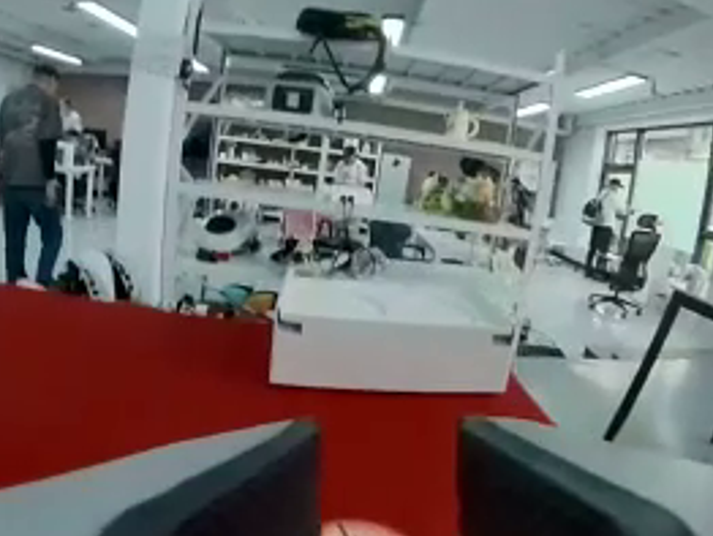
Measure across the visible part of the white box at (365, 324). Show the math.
Physical size ≈ 24.4 cm
Edge pixels: (274, 320), (516, 332)
Apparent size = sqrt((516 - 274)^2 + (332 - 320)^2) = 242 px
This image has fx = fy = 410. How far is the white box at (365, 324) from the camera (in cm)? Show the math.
Distance from the camera = focal length * physical size / apparent size = 410 * 24.4 / 242 = 41.3 cm
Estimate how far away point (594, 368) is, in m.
2.257
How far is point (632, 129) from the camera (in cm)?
521.9
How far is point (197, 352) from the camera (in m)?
0.422
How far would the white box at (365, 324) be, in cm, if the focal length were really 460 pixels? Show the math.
Distance from the camera = focal length * physical size / apparent size = 460 * 24.4 / 242 = 46.4 cm
